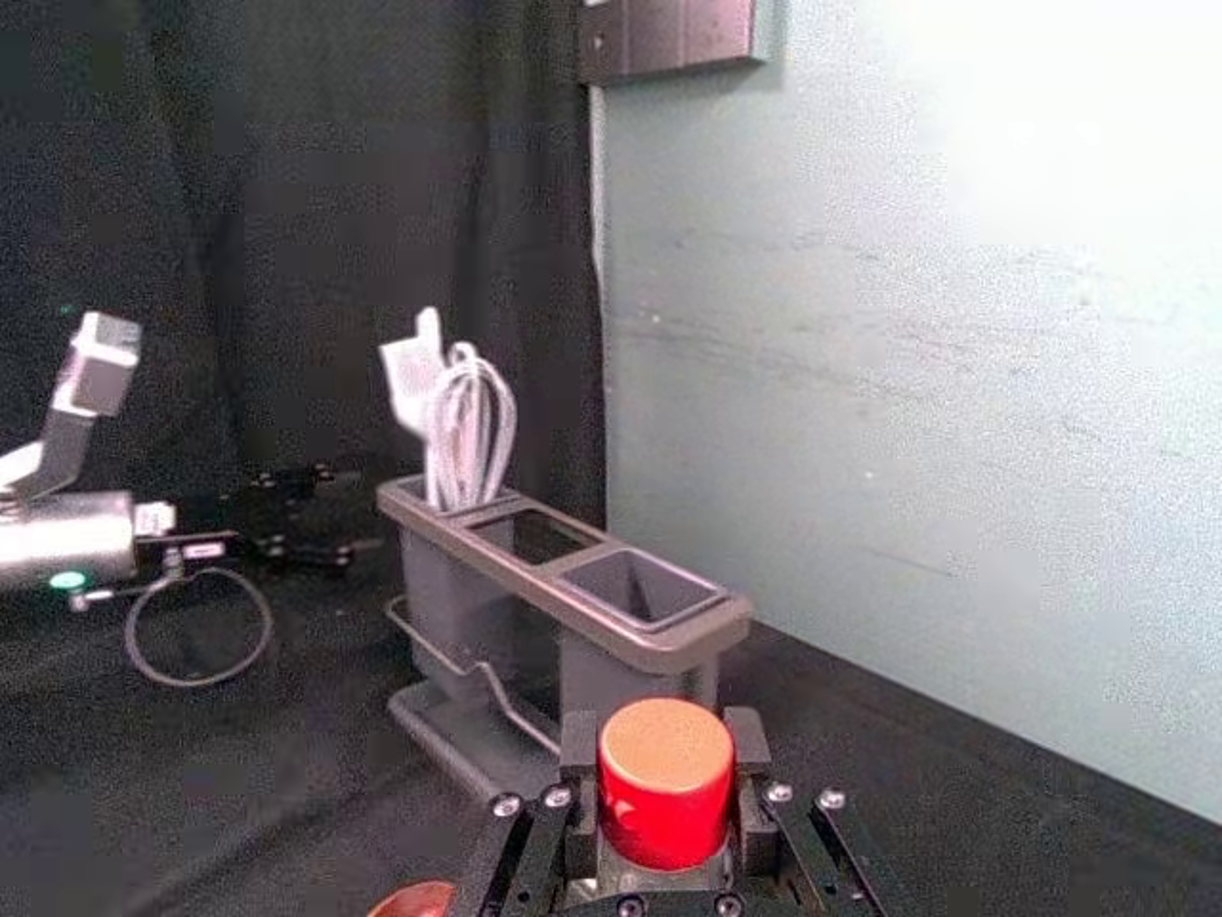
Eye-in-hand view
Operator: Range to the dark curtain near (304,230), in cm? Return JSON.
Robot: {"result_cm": 88.0}
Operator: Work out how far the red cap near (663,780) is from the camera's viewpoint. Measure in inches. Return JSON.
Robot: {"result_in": 5.3}
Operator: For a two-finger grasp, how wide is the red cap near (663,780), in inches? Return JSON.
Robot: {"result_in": 1.0}
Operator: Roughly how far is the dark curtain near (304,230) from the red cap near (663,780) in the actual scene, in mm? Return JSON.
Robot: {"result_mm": 895}
